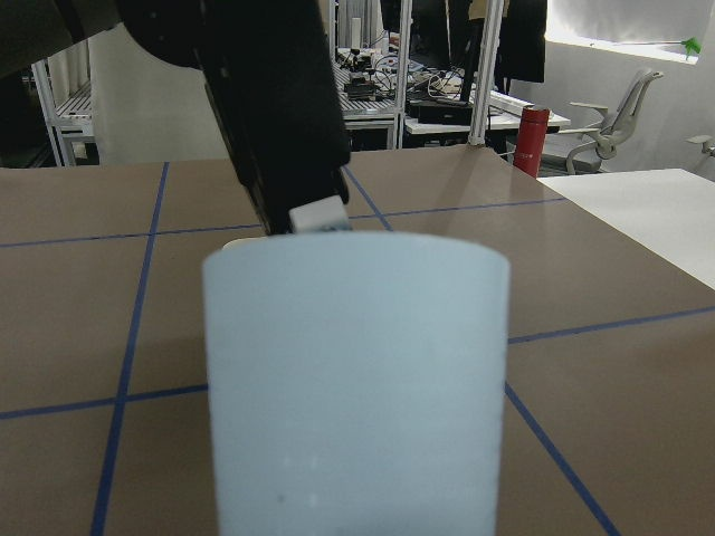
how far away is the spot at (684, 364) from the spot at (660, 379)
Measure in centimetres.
About 4.9 cm.
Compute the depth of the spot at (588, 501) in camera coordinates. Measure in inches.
About 17.2 in.
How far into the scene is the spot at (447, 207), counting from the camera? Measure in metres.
About 1.006 m.
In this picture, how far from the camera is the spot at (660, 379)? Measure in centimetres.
About 57.5 cm.
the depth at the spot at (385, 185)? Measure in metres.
About 1.100 m.
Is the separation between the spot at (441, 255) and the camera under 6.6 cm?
No.
